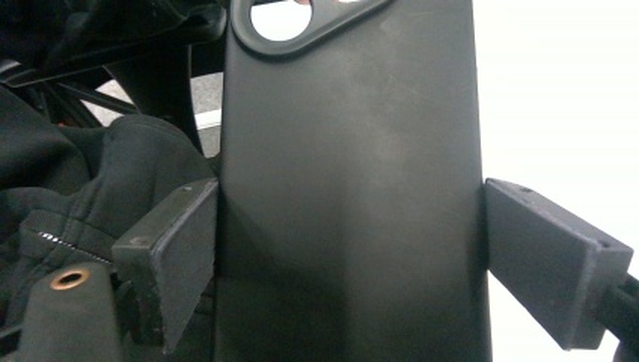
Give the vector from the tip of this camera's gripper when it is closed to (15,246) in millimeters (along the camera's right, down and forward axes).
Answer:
(-163, 27, 53)

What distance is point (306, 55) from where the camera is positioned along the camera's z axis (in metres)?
0.08

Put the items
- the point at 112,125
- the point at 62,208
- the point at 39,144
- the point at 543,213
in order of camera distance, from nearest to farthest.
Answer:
the point at 543,213
the point at 62,208
the point at 39,144
the point at 112,125

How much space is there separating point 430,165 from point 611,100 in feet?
0.97

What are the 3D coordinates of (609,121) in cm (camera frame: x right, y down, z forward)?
(23.2, -4.7, 26.0)

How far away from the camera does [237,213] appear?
0.271ft

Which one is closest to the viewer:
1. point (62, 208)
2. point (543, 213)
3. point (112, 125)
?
point (543, 213)

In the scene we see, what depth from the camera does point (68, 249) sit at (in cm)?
17.0

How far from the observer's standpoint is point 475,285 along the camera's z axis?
0.260ft

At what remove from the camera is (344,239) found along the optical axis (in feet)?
0.26

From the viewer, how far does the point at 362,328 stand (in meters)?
0.08

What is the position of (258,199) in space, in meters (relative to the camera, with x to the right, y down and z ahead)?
(-0.015, 0.005, 0.082)

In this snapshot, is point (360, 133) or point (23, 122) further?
point (23, 122)

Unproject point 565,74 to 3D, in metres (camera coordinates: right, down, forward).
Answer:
(0.227, -0.097, 0.298)

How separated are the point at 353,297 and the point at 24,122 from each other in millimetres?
256

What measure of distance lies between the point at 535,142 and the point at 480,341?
0.766ft

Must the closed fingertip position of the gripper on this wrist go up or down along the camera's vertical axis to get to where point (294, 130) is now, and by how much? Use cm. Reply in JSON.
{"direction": "up", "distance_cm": 1.9}

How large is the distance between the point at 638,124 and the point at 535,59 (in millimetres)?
103

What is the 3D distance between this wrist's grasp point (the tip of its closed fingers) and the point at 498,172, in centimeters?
18.3

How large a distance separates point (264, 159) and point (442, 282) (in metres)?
0.05

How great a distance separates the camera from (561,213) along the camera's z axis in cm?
6.7

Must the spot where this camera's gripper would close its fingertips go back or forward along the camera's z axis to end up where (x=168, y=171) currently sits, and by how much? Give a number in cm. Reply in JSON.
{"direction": "forward", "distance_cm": 14.7}

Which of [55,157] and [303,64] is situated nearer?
[303,64]

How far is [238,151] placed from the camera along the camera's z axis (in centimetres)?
8.3

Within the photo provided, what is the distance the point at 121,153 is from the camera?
23.2 cm

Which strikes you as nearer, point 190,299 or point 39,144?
point 190,299

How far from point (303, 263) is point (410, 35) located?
6.5 cm
